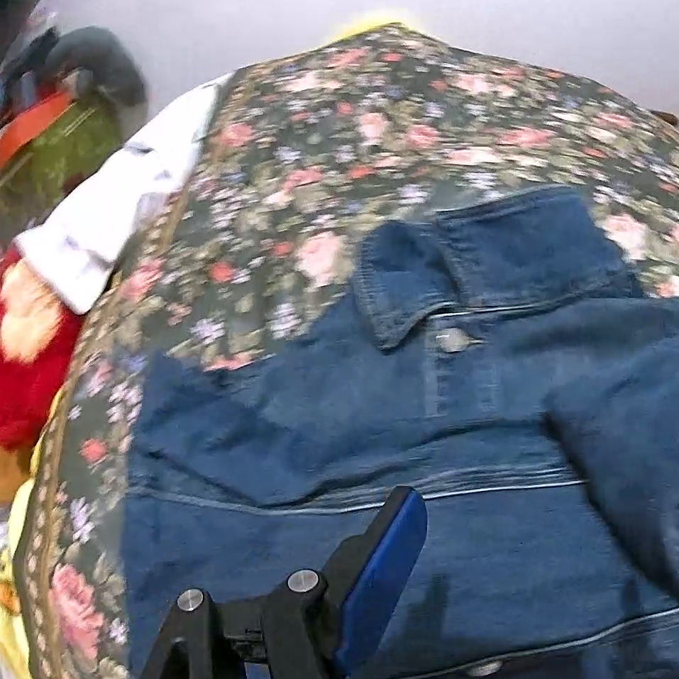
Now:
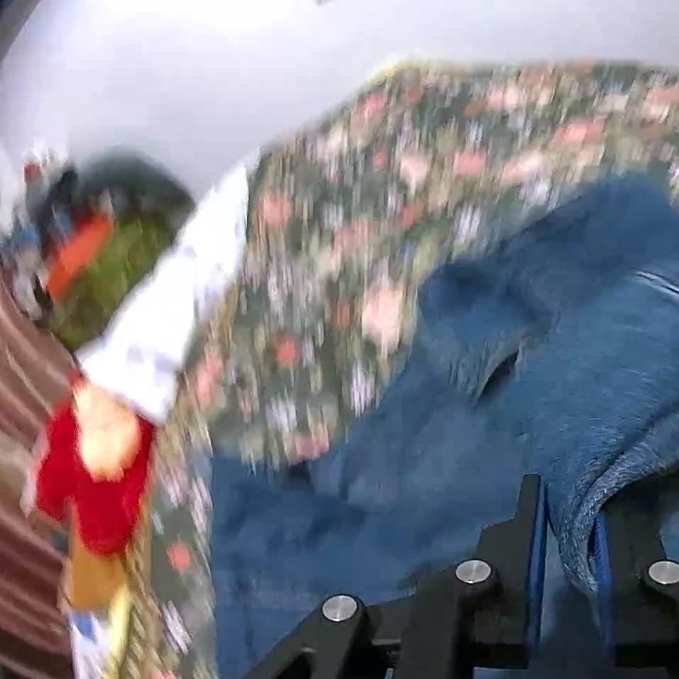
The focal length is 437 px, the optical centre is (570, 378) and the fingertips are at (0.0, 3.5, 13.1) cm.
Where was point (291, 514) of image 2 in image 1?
[213, 417]
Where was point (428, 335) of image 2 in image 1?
[361, 283]
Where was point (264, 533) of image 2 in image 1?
[186, 431]
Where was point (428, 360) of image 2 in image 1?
[357, 304]
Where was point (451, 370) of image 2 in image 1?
[375, 316]
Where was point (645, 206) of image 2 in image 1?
[569, 218]
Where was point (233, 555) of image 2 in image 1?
[153, 449]
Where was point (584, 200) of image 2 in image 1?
[523, 197]
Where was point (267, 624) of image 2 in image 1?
[176, 520]
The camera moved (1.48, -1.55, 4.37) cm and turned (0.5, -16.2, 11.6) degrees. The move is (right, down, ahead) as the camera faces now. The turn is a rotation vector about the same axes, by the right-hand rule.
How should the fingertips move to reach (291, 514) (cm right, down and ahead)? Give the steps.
Match in image 1: (213, 417)
Lens distortion: too large to triangulate
Depth: about 19.9 cm
Right of the camera: about -15.6 cm
Down from the camera: about 7.6 cm
Offset = (right, down, depth) - fingertips = (-15.6, 7.6, 19.9) - (0.0, 3.5, 13.1) = (-15.6, 4.1, 6.8) cm
Is that point where the fingertips would close? no
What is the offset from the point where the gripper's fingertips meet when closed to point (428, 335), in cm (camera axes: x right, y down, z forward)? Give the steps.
Match in image 1: (361, 283)
Lens distortion: too large to triangulate
Depth: about 25.6 cm
Right of the camera: about -8.7 cm
Down from the camera: about -2.6 cm
Offset = (right, down, depth) - fingertips = (-8.7, -2.6, 25.6) - (0.0, 3.5, 13.1) = (-8.7, -6.1, 12.5) cm
Is that point where the fingertips would close? no
